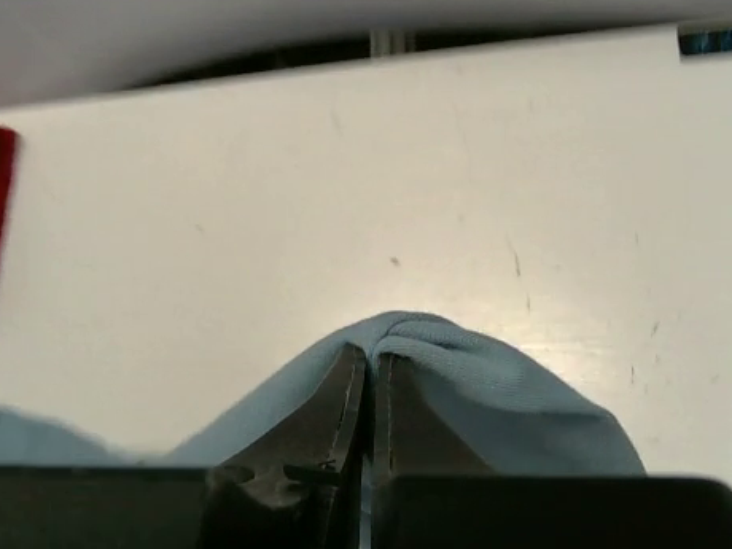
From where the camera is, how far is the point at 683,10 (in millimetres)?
575

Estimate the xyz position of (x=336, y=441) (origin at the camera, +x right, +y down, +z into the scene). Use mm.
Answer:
(-4, 24, 88)

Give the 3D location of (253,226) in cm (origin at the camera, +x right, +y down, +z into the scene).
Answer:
(-11.1, -4.7, 63.0)

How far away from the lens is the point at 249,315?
0.603 meters

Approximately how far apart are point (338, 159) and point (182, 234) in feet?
0.579

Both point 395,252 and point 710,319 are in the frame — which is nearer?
point 710,319

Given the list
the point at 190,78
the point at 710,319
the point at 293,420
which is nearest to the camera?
the point at 293,420

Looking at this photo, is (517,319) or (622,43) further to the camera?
(622,43)

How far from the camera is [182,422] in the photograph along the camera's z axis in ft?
1.935

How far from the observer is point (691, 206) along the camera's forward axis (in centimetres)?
53.0

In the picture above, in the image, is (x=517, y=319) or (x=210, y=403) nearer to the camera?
(x=517, y=319)

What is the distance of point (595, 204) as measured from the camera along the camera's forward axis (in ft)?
1.808

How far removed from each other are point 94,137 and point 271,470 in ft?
2.359

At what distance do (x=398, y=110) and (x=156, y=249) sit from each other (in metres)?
0.283

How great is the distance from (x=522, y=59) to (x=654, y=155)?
6.29 inches

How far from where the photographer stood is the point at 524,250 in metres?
0.555

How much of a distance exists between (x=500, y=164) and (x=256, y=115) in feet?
0.859

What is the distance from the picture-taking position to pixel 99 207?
2.238ft

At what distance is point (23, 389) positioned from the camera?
2.109ft

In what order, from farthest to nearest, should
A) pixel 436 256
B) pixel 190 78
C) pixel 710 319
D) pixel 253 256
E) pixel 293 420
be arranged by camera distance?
1. pixel 190 78
2. pixel 253 256
3. pixel 436 256
4. pixel 710 319
5. pixel 293 420

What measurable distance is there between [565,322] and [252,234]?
0.312 meters

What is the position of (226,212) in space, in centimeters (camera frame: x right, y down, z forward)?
(-14.0, -6.2, 64.1)

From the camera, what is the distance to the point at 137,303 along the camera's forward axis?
0.638 meters
